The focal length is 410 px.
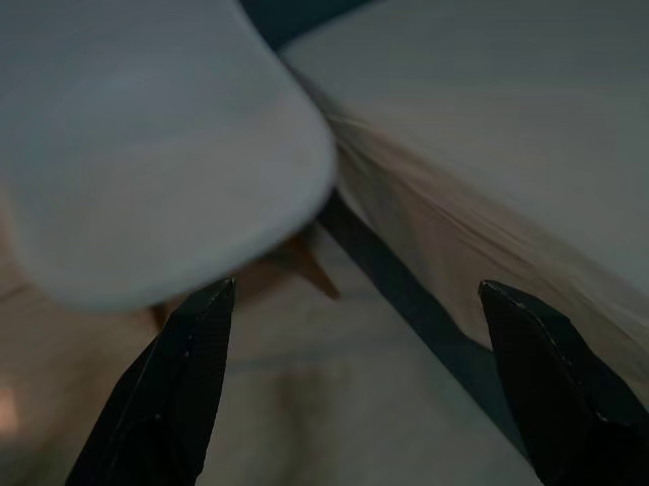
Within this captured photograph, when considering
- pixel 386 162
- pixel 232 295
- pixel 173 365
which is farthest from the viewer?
pixel 386 162

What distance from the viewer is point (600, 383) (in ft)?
0.234

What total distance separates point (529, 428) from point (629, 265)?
15.50 inches

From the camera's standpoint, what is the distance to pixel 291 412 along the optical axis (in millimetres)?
803

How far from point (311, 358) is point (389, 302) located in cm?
20.3

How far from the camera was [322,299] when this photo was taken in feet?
3.019

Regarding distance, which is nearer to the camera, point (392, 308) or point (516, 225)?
point (516, 225)

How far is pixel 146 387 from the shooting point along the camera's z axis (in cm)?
7.1

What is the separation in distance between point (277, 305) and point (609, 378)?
2.887 feet

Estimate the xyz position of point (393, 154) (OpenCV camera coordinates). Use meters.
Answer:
(0.097, -0.115, 0.573)

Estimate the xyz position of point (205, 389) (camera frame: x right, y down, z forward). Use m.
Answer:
(-0.024, 0.031, 0.084)

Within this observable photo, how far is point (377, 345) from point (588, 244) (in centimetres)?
50.4

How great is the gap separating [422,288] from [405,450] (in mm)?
312

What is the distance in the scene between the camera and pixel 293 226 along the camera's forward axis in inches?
22.71

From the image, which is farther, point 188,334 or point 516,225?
point 516,225

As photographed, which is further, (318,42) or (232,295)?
(318,42)

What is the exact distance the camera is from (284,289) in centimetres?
95.5

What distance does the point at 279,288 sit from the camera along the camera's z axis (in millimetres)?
959

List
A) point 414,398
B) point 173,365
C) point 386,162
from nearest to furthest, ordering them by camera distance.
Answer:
point 173,365 < point 386,162 < point 414,398

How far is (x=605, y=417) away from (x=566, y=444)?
1.2 cm

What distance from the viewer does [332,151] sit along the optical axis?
620 mm

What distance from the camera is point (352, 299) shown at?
0.909 meters

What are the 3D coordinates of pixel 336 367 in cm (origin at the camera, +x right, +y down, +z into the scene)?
(2.4, 26.2, 83.0)
